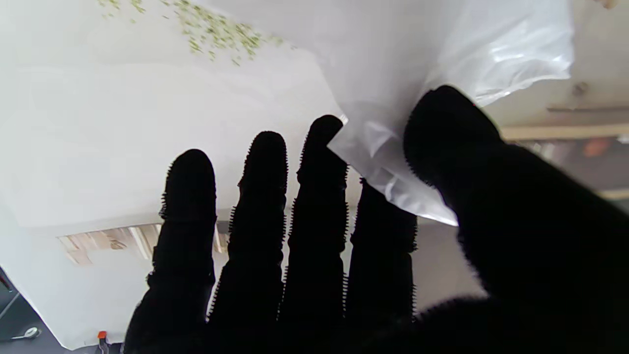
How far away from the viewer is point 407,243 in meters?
0.10

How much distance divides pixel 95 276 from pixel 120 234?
0.19 meters

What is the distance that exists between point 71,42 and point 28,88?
0.470 feet

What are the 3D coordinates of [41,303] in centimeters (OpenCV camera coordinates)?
(-80.1, 38.8, 79.6)

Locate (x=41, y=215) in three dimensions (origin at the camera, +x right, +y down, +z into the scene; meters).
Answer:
(-0.650, 0.097, 0.650)

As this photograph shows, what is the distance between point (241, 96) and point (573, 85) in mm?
715

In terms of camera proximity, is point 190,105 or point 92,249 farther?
point 92,249

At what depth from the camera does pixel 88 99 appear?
1.741ft

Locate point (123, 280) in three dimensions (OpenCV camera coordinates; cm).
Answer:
(-53.1, 30.5, 77.6)

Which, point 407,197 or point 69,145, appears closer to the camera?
point 407,197

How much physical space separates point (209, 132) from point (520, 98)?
0.68 m

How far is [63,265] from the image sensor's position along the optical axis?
73.0 centimetres

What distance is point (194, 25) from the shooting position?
1.569 feet

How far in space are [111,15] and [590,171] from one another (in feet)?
3.71

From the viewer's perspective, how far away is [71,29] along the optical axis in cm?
46.9

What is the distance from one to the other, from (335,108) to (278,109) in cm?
12.5

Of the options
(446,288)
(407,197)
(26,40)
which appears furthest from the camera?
(446,288)

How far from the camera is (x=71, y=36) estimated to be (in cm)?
47.4

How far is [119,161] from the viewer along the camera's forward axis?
60.0 cm

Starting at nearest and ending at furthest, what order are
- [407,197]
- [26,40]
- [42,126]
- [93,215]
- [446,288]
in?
1. [407,197]
2. [26,40]
3. [42,126]
4. [93,215]
5. [446,288]

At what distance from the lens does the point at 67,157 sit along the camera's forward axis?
585mm

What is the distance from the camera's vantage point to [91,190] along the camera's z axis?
2.066 feet

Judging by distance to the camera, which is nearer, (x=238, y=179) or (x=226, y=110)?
(x=226, y=110)
